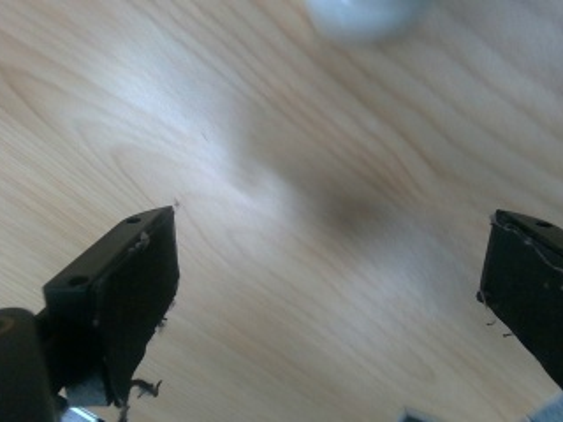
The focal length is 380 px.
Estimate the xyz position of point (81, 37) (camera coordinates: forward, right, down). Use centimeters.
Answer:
(12.7, -6.6, -5.7)

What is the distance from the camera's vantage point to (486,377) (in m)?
0.155

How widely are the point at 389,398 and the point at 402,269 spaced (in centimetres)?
6.3

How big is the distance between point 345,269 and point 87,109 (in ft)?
0.361

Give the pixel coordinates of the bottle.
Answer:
(363, 11)

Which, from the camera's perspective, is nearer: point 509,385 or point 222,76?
point 222,76

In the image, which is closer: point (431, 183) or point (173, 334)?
point (431, 183)

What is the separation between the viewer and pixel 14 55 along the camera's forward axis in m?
0.132

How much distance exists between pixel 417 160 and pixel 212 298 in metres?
0.095

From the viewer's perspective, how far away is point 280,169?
0.442ft

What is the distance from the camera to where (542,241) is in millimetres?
75

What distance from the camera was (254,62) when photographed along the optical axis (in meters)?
0.124

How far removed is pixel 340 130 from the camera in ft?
0.419

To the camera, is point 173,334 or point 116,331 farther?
point 173,334

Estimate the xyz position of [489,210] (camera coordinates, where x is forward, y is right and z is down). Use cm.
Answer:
(13.1, 7.3, 0.0)

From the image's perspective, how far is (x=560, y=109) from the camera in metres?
0.118

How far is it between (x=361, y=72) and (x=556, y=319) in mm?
86

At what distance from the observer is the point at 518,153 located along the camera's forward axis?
12.4 centimetres
